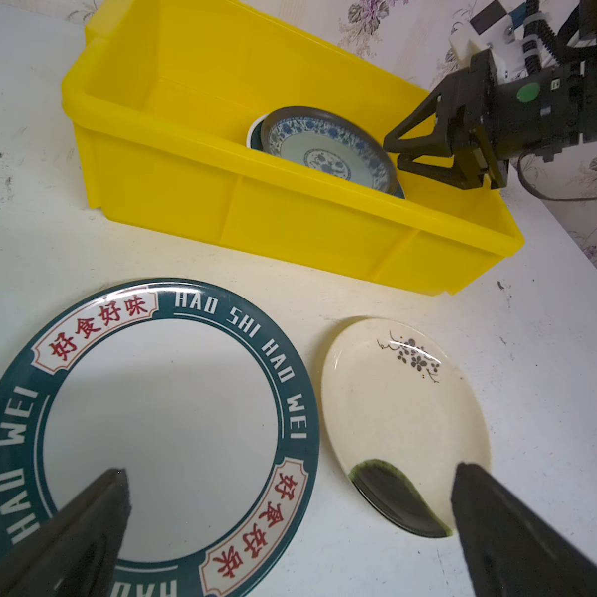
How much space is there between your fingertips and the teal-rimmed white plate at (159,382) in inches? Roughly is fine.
6
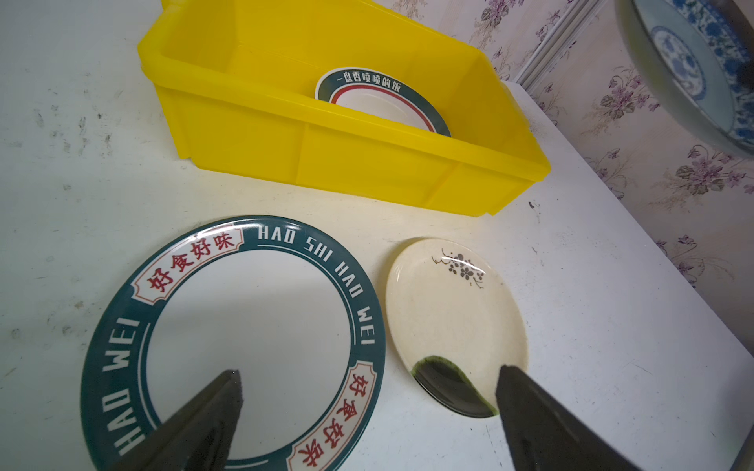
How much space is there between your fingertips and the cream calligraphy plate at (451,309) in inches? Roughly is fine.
8
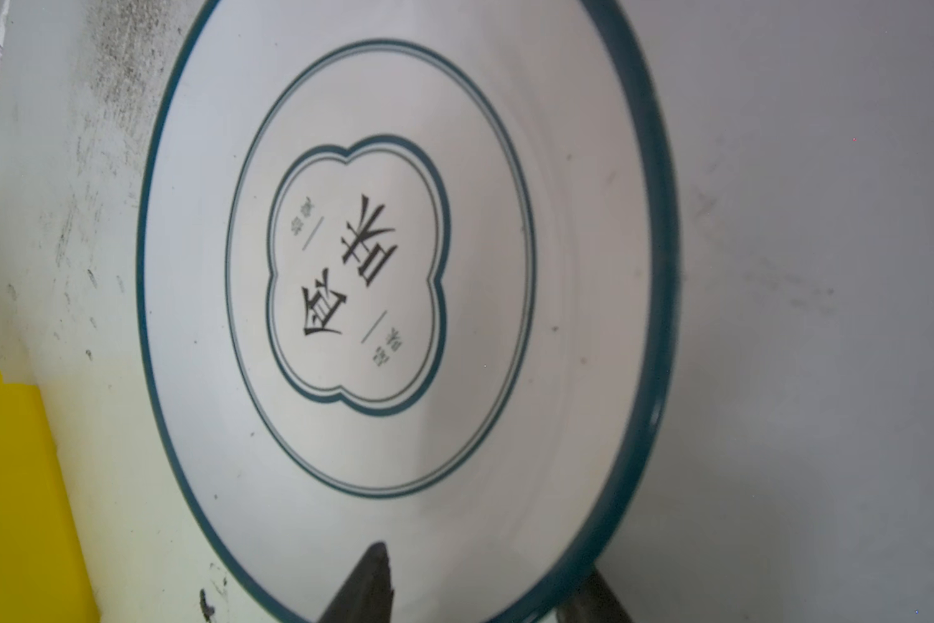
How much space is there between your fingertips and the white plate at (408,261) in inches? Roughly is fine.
3
